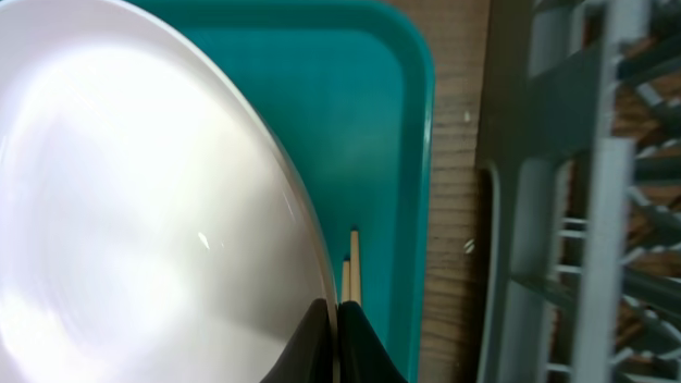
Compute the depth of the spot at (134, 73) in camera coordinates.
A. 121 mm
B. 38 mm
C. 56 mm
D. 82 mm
A.
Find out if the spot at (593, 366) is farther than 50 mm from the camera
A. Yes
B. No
A.
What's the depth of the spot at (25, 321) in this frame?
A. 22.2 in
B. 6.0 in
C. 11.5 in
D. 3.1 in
B.
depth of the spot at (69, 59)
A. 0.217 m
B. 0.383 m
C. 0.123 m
C.
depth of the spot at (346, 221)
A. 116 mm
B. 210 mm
B.
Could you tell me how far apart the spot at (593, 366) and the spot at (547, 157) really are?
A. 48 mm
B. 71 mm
B.
